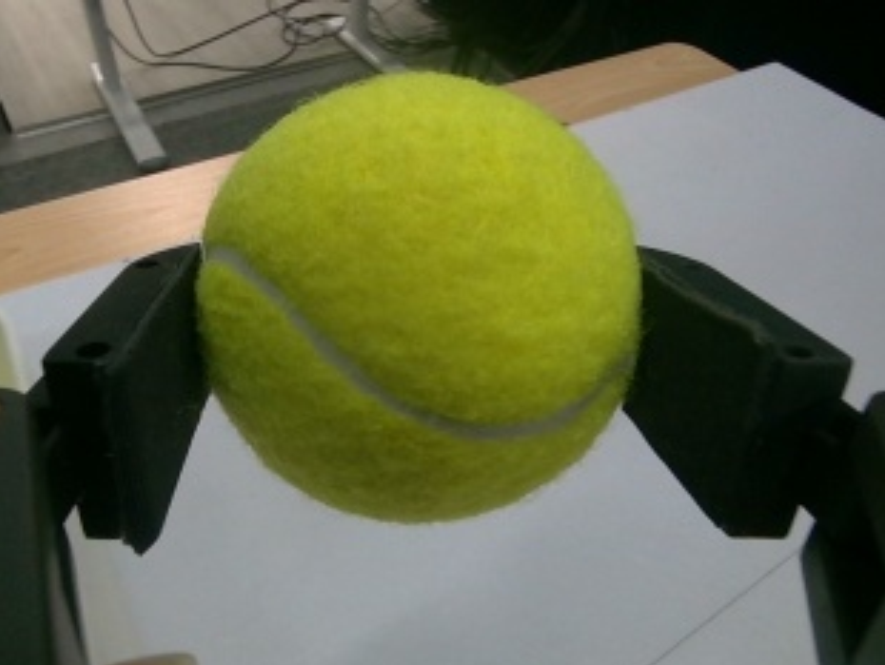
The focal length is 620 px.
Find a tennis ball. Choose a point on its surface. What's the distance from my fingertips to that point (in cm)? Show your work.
Where the fingertips would meet: at (398, 315), depth ≈ 10.8 cm
Tennis ball: at (418, 278), depth ≈ 7.8 cm
Forward = object depth - fingertip depth = 7.8 - 10.8 = -3.0 cm
Right of the fingertips ≈ 0.1 cm
Down from the fingertips ≈ -0.4 cm
Distance = √(forward² + right² + down²) = √((-3.0)² + 0.1² + (-0.4)²) = 3.0 cm
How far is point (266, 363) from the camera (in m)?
0.09
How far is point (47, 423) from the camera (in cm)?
7.7
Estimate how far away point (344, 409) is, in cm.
8.5
